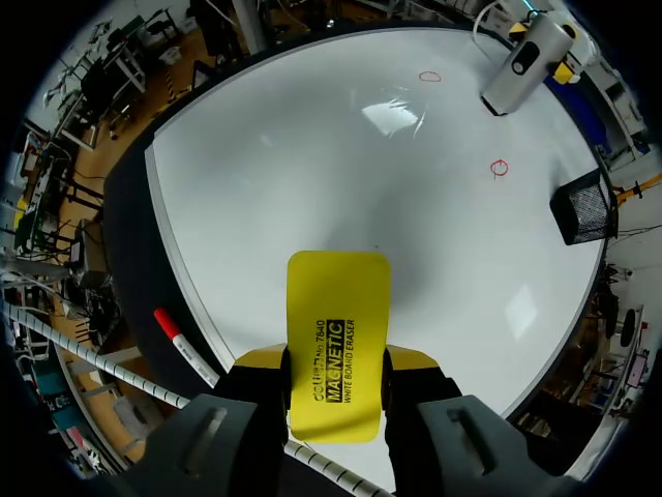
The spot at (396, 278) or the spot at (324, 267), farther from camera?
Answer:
spot at (396, 278)
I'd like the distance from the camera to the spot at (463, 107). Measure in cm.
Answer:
20.1
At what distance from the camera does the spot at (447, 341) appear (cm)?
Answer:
16.9
